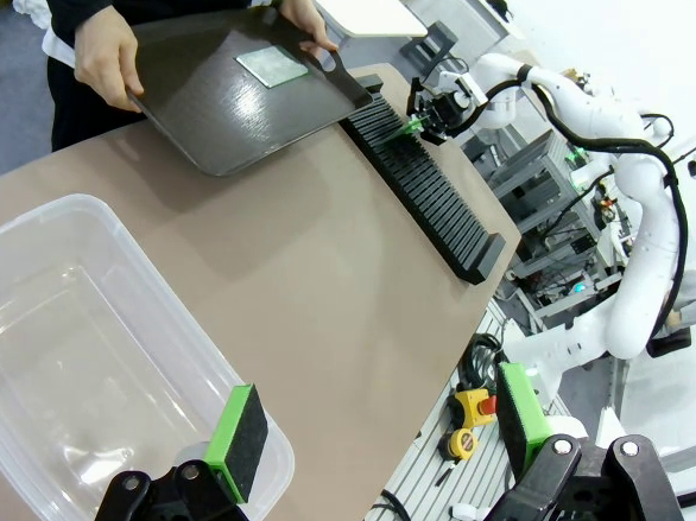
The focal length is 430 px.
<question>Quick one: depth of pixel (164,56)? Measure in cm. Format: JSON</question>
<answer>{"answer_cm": 51.2}</answer>
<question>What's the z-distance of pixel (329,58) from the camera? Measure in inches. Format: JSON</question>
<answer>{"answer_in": 28.6}</answer>
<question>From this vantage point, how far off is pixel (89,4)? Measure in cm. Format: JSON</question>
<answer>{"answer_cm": 38.3}</answer>
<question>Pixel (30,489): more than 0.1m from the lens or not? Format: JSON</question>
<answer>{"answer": true}</answer>
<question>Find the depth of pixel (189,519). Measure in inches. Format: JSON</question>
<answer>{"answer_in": 3.5}</answer>
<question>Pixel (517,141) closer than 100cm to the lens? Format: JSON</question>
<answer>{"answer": false}</answer>
